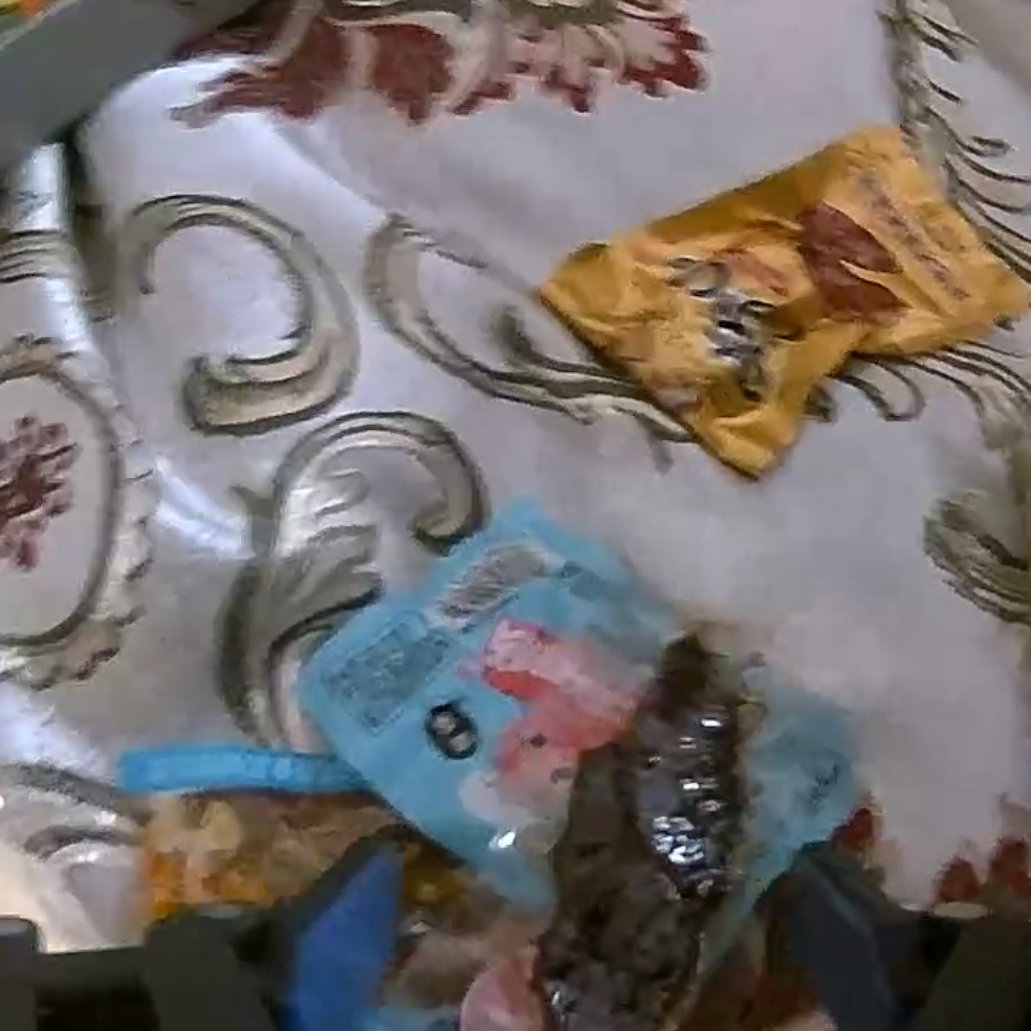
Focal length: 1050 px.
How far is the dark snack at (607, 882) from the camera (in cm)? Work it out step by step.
Actual span ≈ 2.6 cm
Edge pixels: (550, 863), (713, 917)
Apparent span = √((713 − 550)² + (917 − 863)²) = 172 px
Depth = focal length × actual span ÷ apparent span = 1050 × 2.6 ÷ 172 = 15.9 cm
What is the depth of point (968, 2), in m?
0.261
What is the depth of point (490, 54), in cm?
22.6
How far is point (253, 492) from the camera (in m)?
0.183
